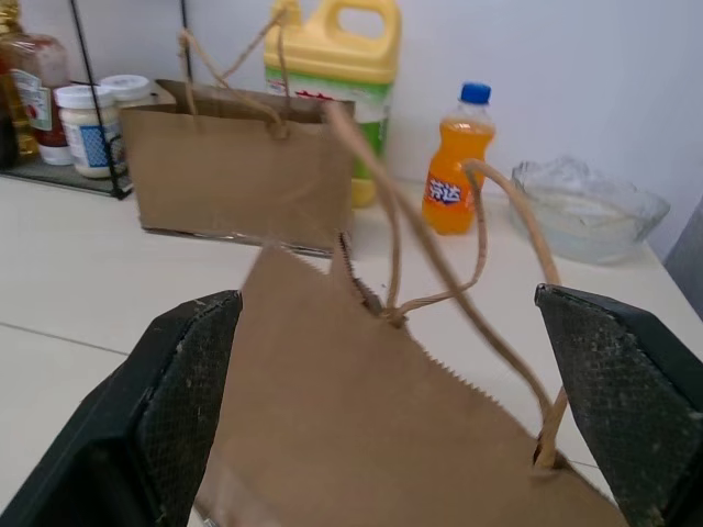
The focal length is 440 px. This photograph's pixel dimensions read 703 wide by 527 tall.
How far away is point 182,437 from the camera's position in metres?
0.068

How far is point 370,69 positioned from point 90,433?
441 millimetres

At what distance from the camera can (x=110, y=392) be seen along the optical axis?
61 mm

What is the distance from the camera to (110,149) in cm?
46.6

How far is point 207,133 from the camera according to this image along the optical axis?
37.8 cm

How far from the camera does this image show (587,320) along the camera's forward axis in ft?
0.273

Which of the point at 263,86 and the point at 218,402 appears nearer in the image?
the point at 218,402

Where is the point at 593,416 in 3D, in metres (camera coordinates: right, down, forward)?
(0.047, 0.029, 0.080)

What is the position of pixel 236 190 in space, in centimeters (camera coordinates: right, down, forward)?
(-10.3, -6.7, 40.3)

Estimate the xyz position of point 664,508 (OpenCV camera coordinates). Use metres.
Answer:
(0.047, 0.037, 0.064)

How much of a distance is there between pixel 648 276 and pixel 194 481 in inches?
20.94

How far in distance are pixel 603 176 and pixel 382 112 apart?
31.9 cm

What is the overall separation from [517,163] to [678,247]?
0.810 feet

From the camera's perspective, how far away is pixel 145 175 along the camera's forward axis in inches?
15.92

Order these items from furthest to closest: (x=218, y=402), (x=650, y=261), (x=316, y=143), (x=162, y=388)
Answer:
(x=650, y=261) > (x=316, y=143) > (x=218, y=402) > (x=162, y=388)

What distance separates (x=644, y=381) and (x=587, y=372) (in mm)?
16

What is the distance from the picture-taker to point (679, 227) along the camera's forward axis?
576 mm

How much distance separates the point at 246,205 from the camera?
1.349 ft

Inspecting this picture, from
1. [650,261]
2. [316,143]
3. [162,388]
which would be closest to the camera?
[162,388]

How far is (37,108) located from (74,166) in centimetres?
7.6

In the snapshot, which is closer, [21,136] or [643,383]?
[643,383]

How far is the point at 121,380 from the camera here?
6.3 centimetres
